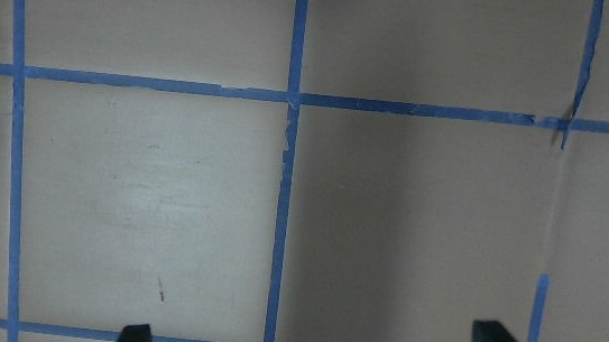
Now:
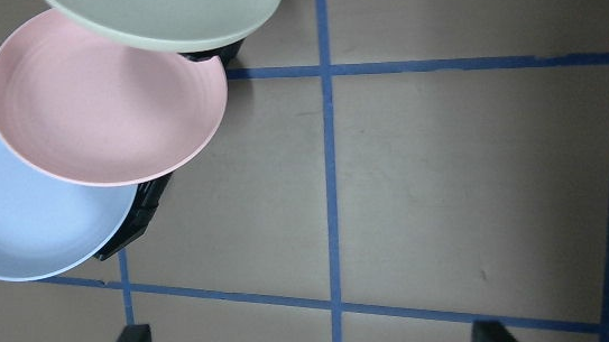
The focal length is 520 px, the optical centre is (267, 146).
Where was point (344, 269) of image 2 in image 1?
[24, 286]
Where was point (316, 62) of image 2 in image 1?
[10, 60]
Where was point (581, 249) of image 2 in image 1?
[251, 275]
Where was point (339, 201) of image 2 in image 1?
[23, 211]
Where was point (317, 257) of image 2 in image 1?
out of view
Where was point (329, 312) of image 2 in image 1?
[4, 332]
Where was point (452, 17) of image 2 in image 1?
[148, 36]
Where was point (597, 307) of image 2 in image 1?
[262, 331]
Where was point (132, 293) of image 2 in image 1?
out of view
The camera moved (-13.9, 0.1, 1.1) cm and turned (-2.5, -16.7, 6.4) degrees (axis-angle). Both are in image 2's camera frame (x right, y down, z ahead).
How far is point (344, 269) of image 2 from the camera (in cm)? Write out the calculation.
Match in image 1: (24, 286)
Lens distortion: small
Without the rotation = (24, 286) rotated by (2.5, 16.7, -6.4) degrees = (206, 267)
Parallax in x = 206 - 344 = -138 px
Pixels from centre = 206 - 267 = -61 px
Depth = (focal length * move right - pixels from centre * move ahead) / parallax = (520 * (-13.9) - (-61) * 1.1) / (-138) = (-7228 - (-67.1)) / (-138) = -7160.9 / (-138) = 51.9 cm
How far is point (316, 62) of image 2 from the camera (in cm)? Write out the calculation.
Match in image 1: (10, 60)
Lens distortion: small
Without the rotation = (10, 60) rotated by (2.5, 16.7, -6.4) degrees = (170, 64)
Parallax in x = 170 - 316 = -146 px
Pixels from centre = 170 - 267 = -97 px
Depth = (focal length * move right - pixels from centre * move ahead) / parallax = (520 * (-13.9) - (-97) * 1.1) / (-146) = (-7228 - (-106.7)) / (-146) = -7121.3 / (-146) = 48.8 cm
